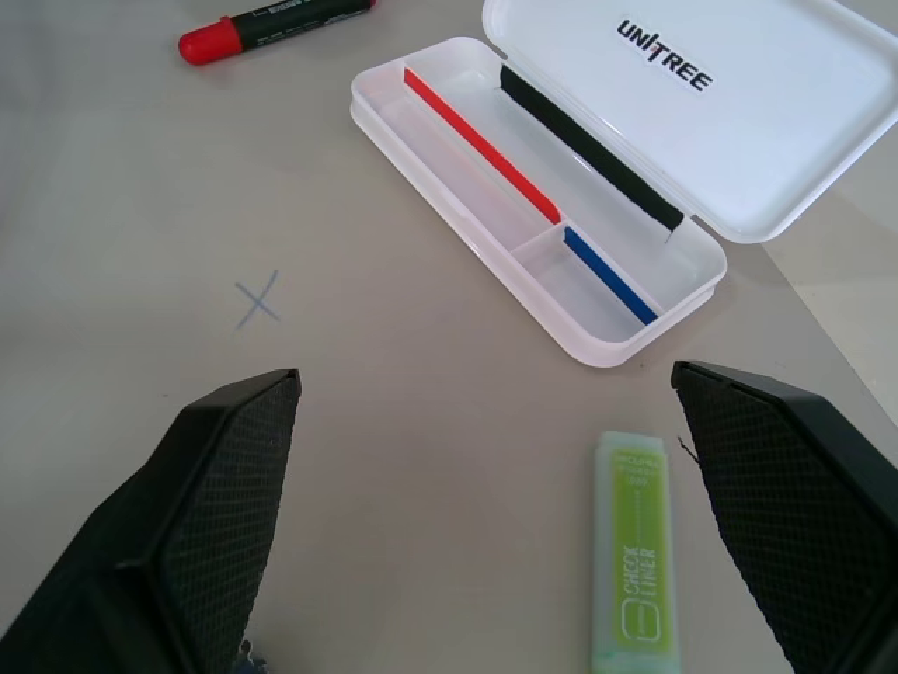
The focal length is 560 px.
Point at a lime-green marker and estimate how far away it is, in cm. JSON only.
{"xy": [637, 567], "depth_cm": 17.9}
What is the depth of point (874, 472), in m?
0.062
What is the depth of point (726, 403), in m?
0.086
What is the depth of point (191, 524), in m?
0.060
